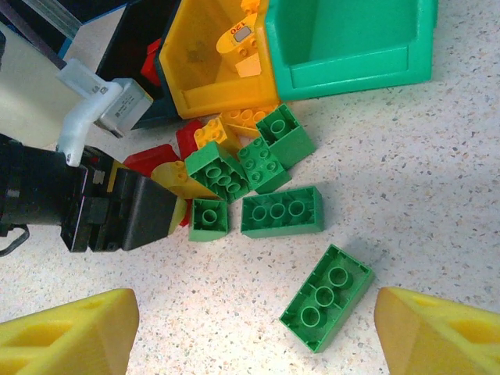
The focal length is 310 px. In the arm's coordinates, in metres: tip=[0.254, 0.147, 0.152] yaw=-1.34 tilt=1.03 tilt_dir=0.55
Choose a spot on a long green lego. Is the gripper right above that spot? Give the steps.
Long green lego: pixel (333, 288)
Where the gripper would land: (355, 331)
Error right in the picture ≈ -0.006 m
Error up in the picture ≈ 0.026 m
Picture right, in the arm's axes = (cos(yaw), sin(yaw)) = (cos(-1.34), sin(-1.34)) = (0.229, -0.973)
Picture up, in the arm's axes = (-sin(yaw), cos(yaw)) = (0.973, 0.229)
Move = error right × picture right + error up × picture up = -0.006 × (0.229, -0.973) + 0.026 × (0.973, 0.229) = (0.024, 0.012) m
New position = tip + move = (0.254, 0.147) + (0.024, 0.012) = (0.278, 0.159) m
Length of the move = √(0.024² + 0.012²) = 0.027 m
Lined up (within 0.02 m)? 0.027 ≥ 0.02, so no
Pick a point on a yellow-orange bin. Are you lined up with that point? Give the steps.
Yellow-orange bin: pixel (207, 98)
Where the gripper would land: (355, 331)
Error right in the picture ≈ -0.103 m
Error up in the picture ≈ 0.219 m
Picture right, in the arm's axes = (cos(yaw), sin(yaw)) = (cos(-1.34), sin(-1.34)) = (0.229, -0.973)
Picture up, in the arm's axes = (-sin(yaw), cos(yaw)) = (0.973, 0.229)
Move = error right × picture right + error up × picture up = -0.103 × (0.229, -0.973) + 0.219 × (0.973, 0.229) = (0.190, 0.150) m
New position = tip + move = (0.254, 0.147) + (0.190, 0.150) = (0.444, 0.297) m
Length of the move = √(0.190² + 0.150²) = 0.242 m
Lined up (within 0.02 m)? 0.242 ≥ 0.02, so no
